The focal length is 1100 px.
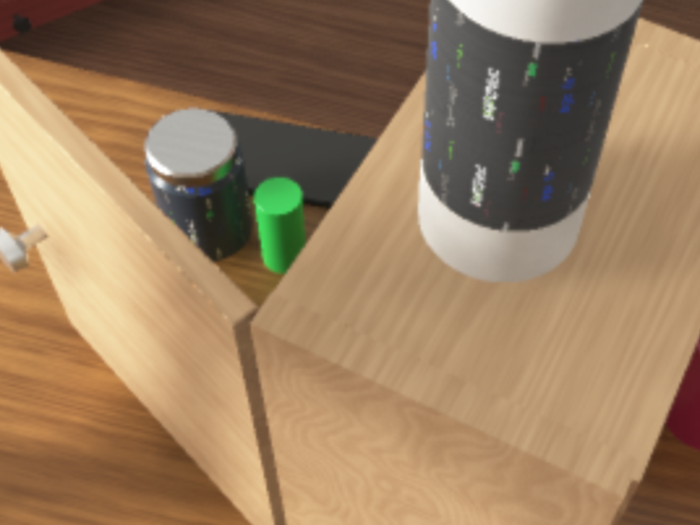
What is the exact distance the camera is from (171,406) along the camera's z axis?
0.713 m

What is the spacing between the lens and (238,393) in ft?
1.783

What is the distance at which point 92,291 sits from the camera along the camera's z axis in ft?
2.248

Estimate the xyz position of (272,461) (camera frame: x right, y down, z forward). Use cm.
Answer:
(-4.2, 10.9, 61.1)

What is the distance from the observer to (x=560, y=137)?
404 millimetres

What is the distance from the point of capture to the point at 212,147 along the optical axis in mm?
784

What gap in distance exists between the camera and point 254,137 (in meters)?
0.919

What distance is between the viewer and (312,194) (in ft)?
2.908

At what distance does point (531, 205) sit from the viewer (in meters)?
0.438

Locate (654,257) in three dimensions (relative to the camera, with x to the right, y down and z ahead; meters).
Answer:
(0.139, -0.002, 0.493)

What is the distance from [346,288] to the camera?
48.6cm
